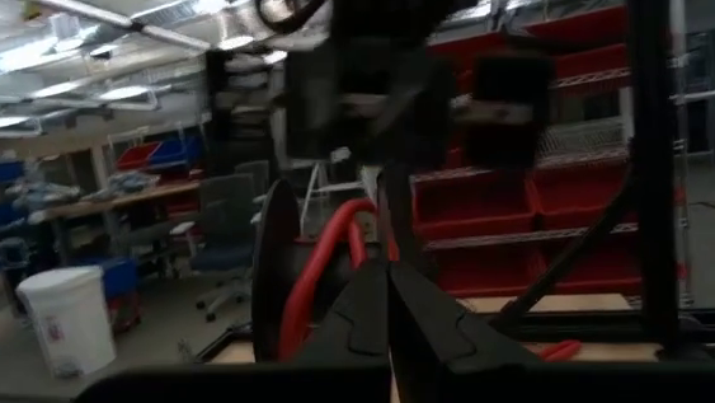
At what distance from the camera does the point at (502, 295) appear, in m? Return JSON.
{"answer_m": 1.93}
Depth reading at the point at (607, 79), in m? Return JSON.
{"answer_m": 1.74}
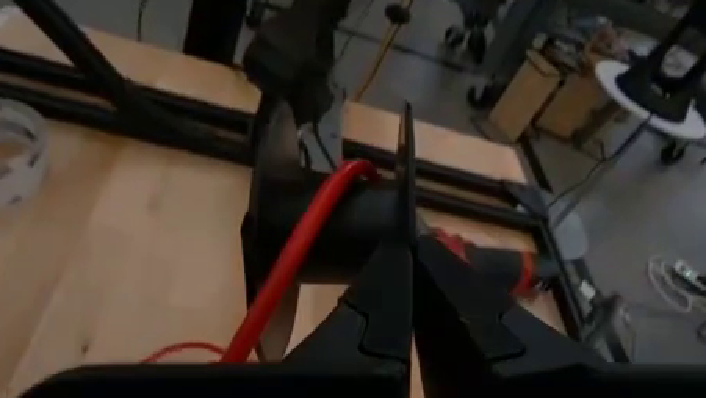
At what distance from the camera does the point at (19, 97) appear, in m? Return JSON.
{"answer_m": 0.52}
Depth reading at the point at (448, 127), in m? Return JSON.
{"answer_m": 2.26}
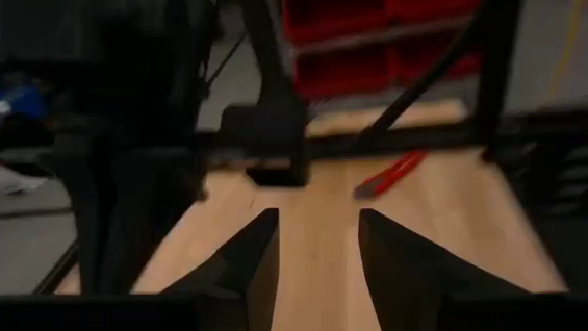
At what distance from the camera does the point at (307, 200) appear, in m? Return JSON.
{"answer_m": 0.60}
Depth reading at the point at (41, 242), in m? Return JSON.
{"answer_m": 1.89}
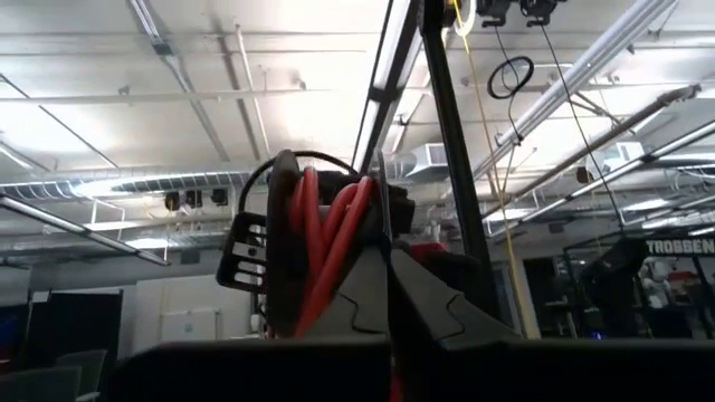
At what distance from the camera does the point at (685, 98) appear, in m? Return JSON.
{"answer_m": 3.02}
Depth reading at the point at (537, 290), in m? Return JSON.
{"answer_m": 5.30}
